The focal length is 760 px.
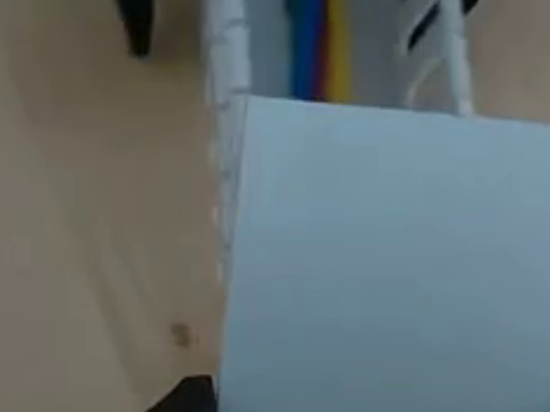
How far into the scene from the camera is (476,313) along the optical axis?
3.95 inches

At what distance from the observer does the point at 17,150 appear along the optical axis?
208 millimetres

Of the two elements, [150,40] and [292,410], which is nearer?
[292,410]

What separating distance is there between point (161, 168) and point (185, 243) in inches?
0.87

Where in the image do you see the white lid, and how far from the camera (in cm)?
[404,341], 10.0 cm

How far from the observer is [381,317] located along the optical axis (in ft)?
0.330

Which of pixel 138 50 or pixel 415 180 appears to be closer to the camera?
pixel 415 180

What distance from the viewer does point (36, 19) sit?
22.0 centimetres

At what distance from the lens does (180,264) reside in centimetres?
20.6

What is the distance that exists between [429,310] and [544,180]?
0.025 m

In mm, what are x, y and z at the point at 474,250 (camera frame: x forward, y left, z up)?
(102, -27, -6)

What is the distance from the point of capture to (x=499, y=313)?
100 millimetres

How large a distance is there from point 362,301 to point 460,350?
15mm

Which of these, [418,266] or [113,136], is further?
[113,136]

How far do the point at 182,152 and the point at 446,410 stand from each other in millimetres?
135

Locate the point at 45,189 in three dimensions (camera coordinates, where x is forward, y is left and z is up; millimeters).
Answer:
(206, 61, 4)

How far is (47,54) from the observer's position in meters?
0.218

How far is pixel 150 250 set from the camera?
20.6 centimetres
